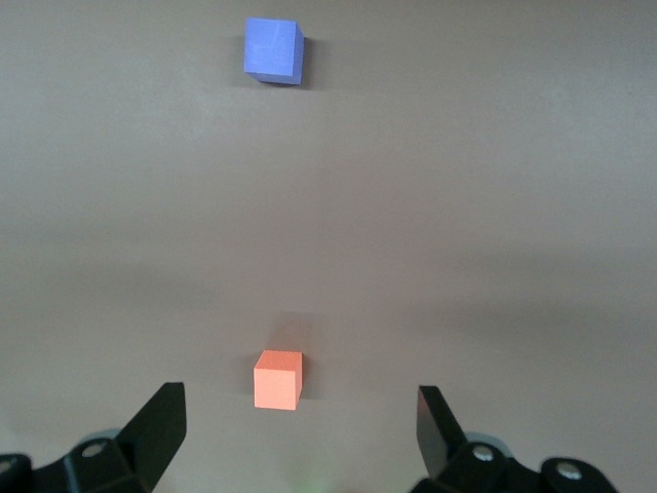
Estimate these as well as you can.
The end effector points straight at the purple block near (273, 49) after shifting 5.4 cm left and 25.8 cm up.
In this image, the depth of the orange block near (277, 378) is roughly 56.9 cm.
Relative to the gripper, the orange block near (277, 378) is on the left.
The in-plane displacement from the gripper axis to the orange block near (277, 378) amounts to 6.2 cm left and 17.3 cm down.
